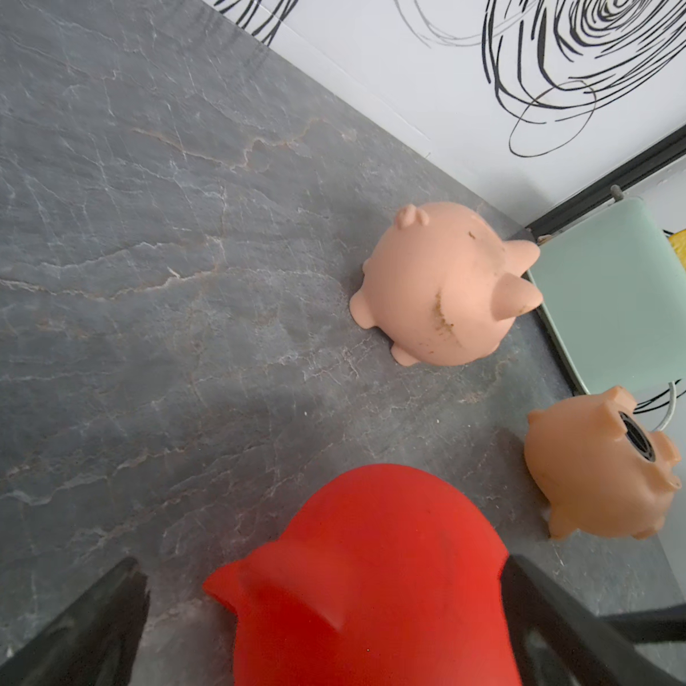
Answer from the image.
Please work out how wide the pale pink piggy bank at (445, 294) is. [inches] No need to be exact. 4 inches
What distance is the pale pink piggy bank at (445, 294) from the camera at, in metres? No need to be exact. 0.25 metres
